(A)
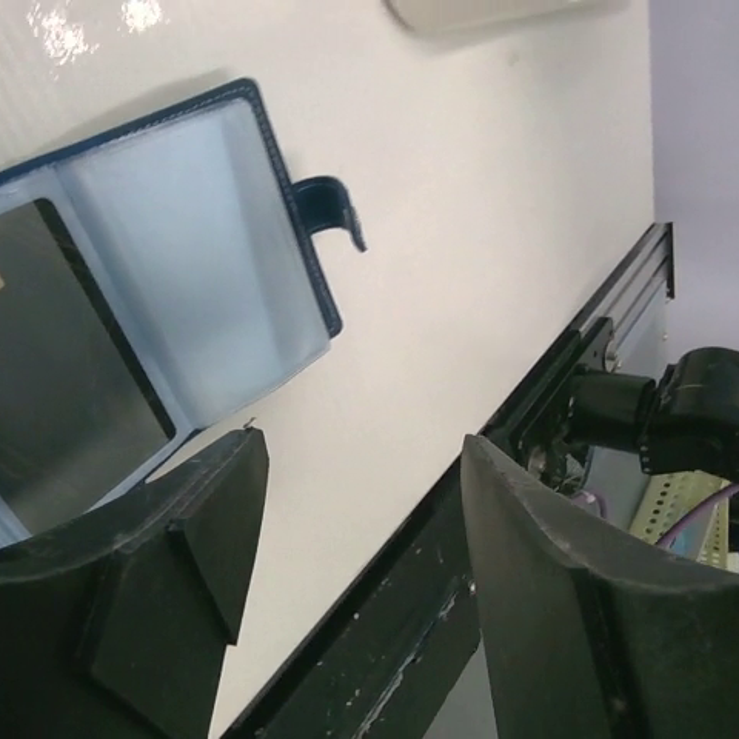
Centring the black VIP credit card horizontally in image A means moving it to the right.
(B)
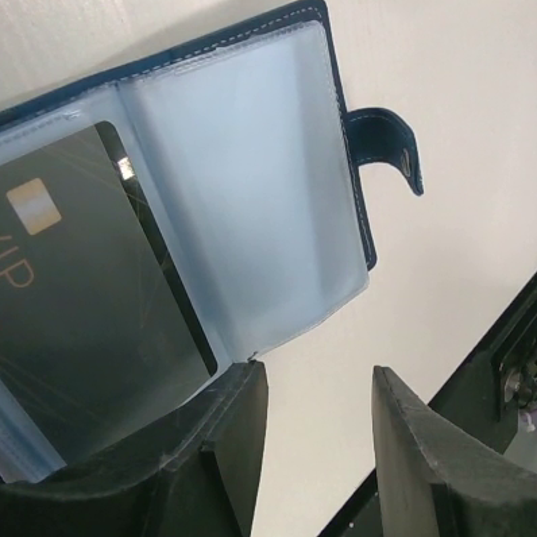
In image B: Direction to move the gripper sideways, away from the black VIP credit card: right.
